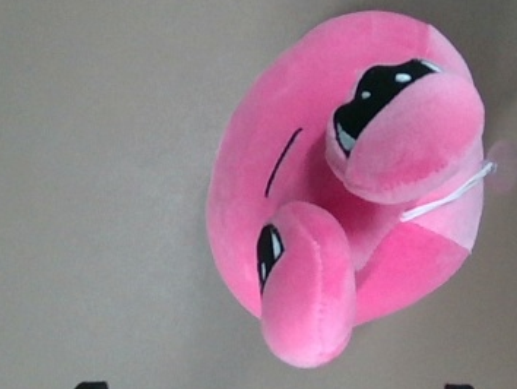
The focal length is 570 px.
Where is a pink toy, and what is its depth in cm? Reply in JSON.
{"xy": [349, 168], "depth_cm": 20.0}
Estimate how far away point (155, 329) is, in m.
0.42
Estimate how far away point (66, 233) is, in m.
0.40
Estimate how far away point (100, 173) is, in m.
0.39
